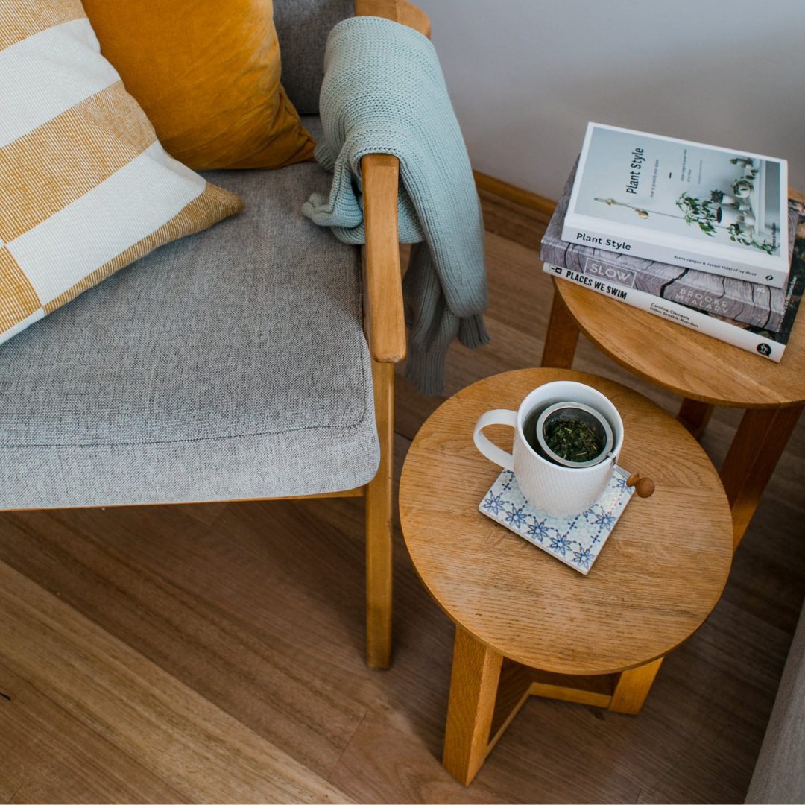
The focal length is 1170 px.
the square tile coaster_width (centimeters) = 10.2
the white book cover estimated length (centimeters) = 23.0
the square tile coaster camera distance (centimeters) = 108.0
the white ceramic mug distance from lens (centimeters) = 103.7
